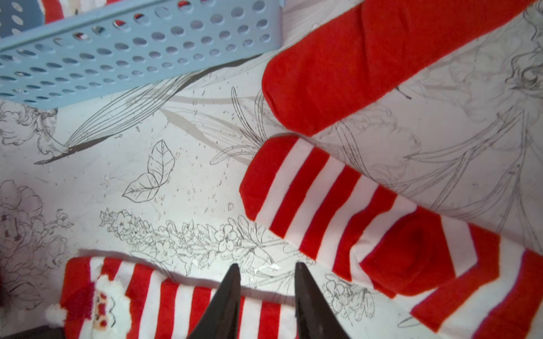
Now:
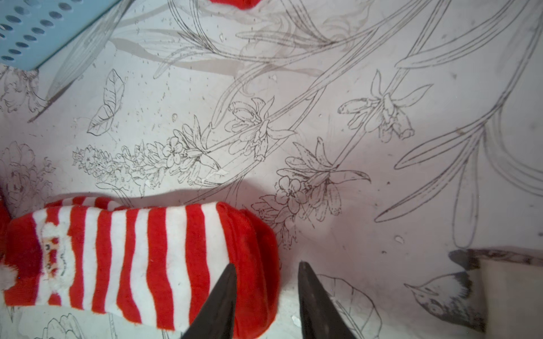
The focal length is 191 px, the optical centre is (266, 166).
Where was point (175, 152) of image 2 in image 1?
[228, 239]
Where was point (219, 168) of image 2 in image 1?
[272, 262]
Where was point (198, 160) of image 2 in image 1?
[252, 251]
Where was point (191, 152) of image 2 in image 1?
[245, 242]
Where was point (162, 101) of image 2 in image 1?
[218, 188]
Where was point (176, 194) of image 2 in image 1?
hidden
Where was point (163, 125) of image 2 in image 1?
[217, 211]
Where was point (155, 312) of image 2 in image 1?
out of view
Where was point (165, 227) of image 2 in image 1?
hidden
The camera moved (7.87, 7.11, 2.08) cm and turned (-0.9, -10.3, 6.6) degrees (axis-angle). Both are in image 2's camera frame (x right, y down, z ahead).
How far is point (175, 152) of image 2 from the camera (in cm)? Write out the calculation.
Same point in image 1: (228, 239)
Lens distortion: small
With the camera's turn undone = (228, 239) rotated by (0.9, 10.3, -6.6) degrees = (271, 236)
Disparity in x = 271 - 175 = 96 px
Pixels from centre = 271 - 266 = 5 px
Depth = (focal length · move right - pixels from centre · move ahead) / disparity = (191 · 7.87 - 5 · 2.08) / 96 = (1503.17 - 10.4) / 96 = 1492.77 / 96 = 15.5 cm
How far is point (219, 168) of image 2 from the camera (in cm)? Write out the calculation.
Same point in image 1: (272, 262)
Lens distortion: small, but non-square pixels can throw off triangulation
Estimated depth ≈ 14.1 cm
